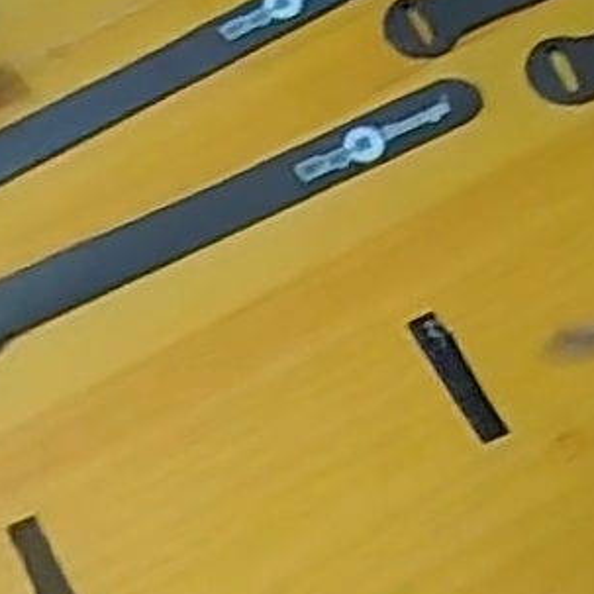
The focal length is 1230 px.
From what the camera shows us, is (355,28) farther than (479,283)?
Yes

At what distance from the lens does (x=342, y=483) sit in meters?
0.365

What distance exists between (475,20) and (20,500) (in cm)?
22.2

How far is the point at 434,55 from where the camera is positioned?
1.391 ft

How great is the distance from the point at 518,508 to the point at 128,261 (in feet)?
0.479

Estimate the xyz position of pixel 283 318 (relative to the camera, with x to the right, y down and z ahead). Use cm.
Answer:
(-0.4, 0.6, 38.1)

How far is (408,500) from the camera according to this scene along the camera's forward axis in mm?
363

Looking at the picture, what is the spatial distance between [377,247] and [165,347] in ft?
0.240

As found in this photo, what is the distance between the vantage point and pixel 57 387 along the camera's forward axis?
0.383 meters

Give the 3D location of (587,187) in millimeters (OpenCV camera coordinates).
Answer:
(96, -36, 403)

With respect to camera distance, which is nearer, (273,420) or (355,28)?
(273,420)

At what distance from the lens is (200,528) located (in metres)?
0.363

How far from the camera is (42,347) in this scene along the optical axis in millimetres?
389

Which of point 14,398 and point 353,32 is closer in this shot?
point 14,398

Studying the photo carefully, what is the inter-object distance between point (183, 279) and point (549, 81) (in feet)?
0.469

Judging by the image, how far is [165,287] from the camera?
1.281ft

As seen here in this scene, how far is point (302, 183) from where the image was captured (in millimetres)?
406

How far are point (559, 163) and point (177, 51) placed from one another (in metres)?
0.140

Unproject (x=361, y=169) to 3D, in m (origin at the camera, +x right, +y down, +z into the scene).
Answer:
(0.022, -0.042, 0.406)

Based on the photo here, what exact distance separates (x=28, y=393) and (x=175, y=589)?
3.02 inches

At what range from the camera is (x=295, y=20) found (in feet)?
1.428
